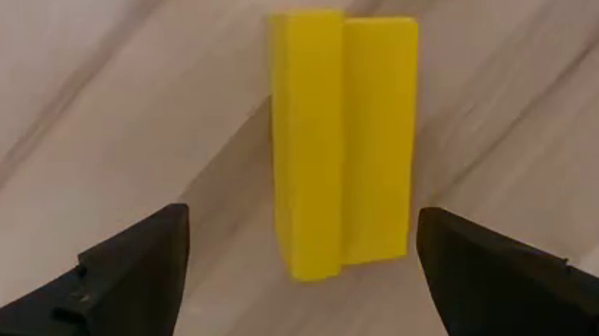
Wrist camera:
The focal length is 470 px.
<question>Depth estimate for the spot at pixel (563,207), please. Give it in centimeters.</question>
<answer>That's 18.4 centimeters.</answer>
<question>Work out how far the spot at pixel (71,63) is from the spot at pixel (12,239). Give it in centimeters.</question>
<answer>About 5.8 centimeters, straight-line.</answer>
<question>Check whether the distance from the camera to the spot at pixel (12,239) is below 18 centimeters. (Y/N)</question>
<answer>Y.</answer>
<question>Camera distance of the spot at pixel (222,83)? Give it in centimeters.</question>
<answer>Somewhere near 13.6 centimeters.</answer>
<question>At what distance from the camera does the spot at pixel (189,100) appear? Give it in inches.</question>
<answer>The camera is 5.3 inches from the spot at pixel (189,100).</answer>
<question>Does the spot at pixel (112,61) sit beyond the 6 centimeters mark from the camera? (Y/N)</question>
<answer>Y.</answer>
